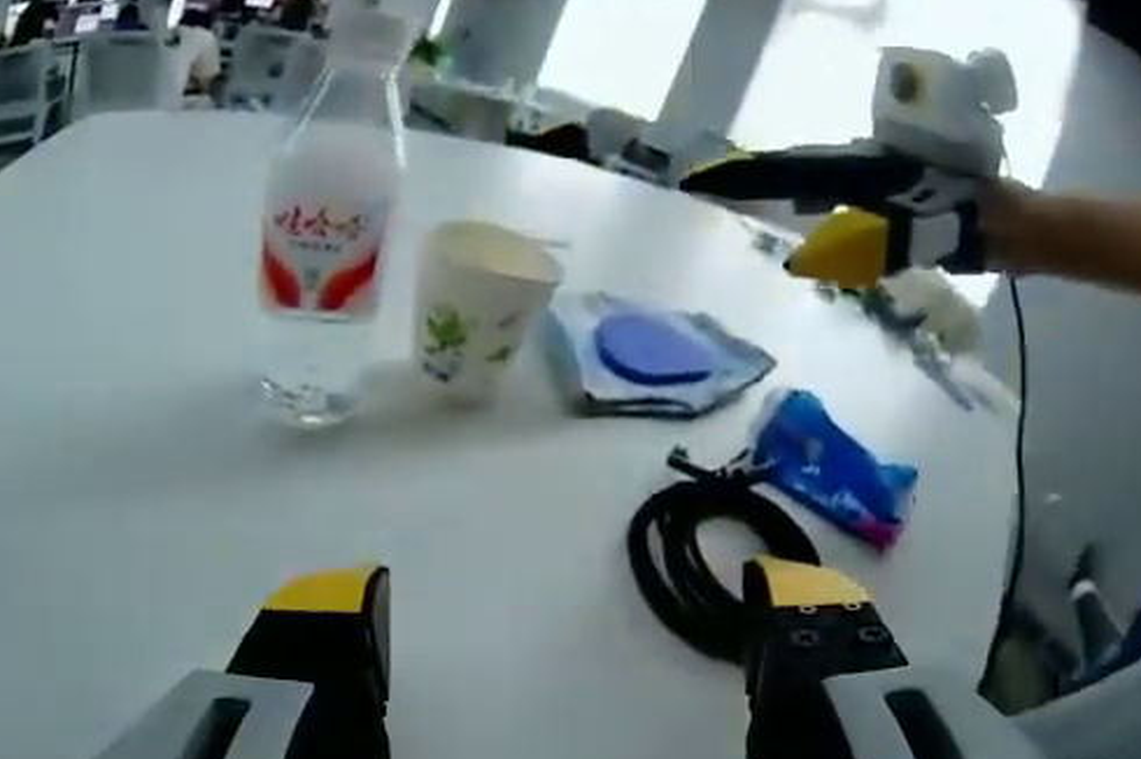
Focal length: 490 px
Prompt: If this photo were flipped top-to-bottom, on which side of centre would the bottle at (329, 203) be: left or right?
Response: left

Prompt: Is the right half of the image free of the bottle at (329, 203)?
Response: yes

